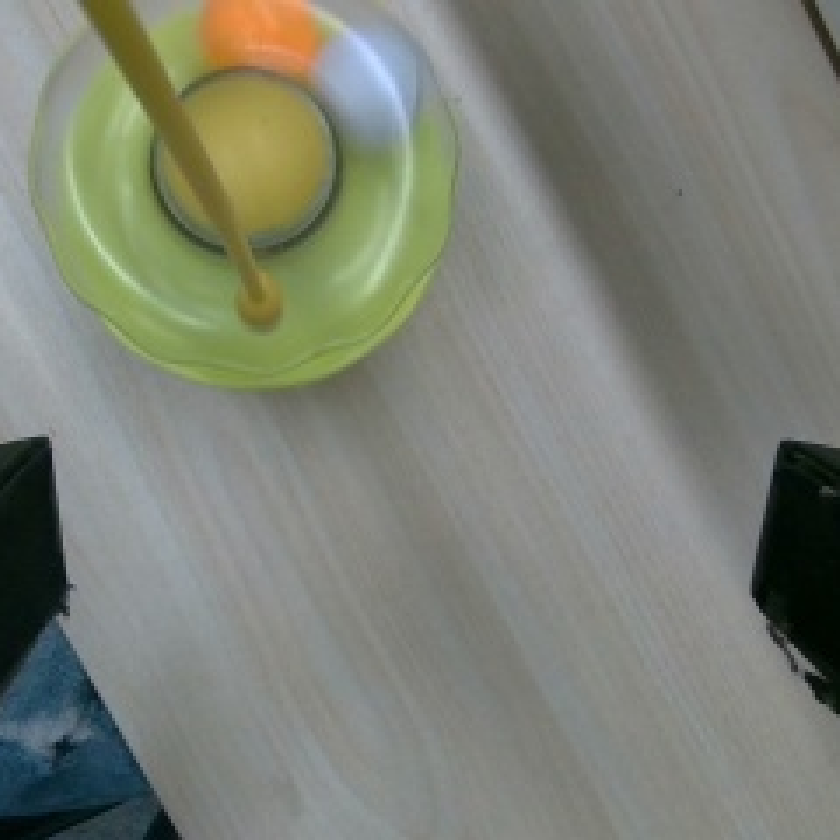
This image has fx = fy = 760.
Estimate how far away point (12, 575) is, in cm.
8.0
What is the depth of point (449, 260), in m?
0.20
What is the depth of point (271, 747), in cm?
21.0
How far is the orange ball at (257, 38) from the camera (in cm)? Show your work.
Physical span ≈ 2.2 cm
Opposite edges: (201, 38), (320, 38)
Apparent span = 320 - 201 = 119 px
Distance from the camera = focal length · physical span / apparent span = 760 · 2.2 / 119 = 14.1 cm
